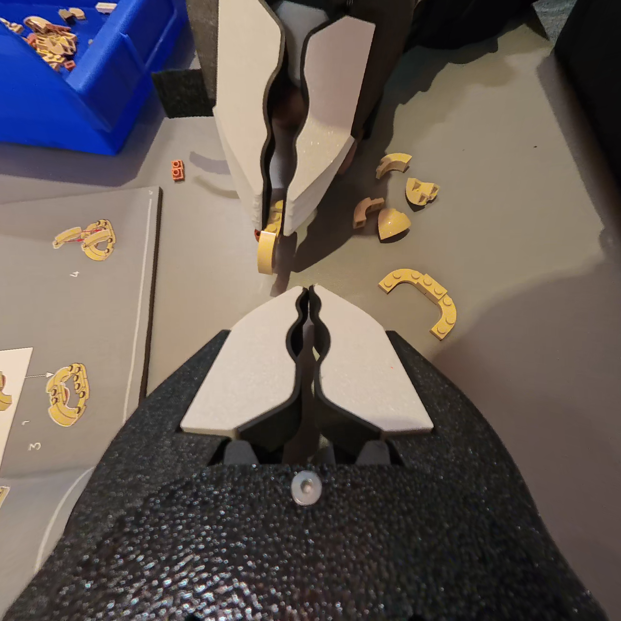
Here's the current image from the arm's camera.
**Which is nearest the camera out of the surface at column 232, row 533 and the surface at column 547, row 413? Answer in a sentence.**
Of the surface at column 547, row 413 and the surface at column 232, row 533, the one nearer the lens is the surface at column 232, row 533.

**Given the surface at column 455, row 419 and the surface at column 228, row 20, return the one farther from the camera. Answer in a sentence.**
From the camera's viewpoint, the farther of the surface at column 455, row 419 and the surface at column 228, row 20 is the surface at column 228, row 20.

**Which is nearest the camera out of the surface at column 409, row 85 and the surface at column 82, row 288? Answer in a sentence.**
Of the surface at column 409, row 85 and the surface at column 82, row 288, the shallower in depth is the surface at column 82, row 288.

